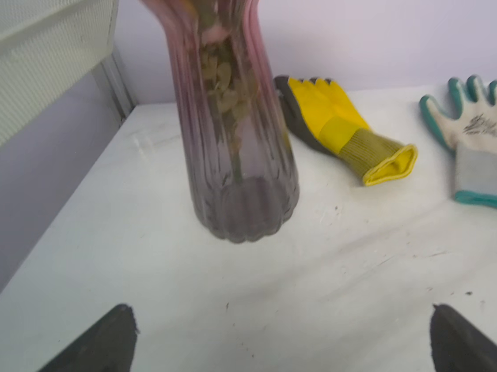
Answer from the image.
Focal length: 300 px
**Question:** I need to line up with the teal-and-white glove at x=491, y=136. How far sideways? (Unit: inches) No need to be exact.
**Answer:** Right by 9 in.

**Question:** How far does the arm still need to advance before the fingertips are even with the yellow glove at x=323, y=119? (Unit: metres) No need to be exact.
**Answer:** About 0.27 m.

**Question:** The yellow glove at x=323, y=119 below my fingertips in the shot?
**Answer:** No.

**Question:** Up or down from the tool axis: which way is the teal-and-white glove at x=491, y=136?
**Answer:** Down.

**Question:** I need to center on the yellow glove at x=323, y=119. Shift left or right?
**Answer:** Right.

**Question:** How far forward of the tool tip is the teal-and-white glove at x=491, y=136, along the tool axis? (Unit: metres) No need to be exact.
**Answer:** About 0.24 m.

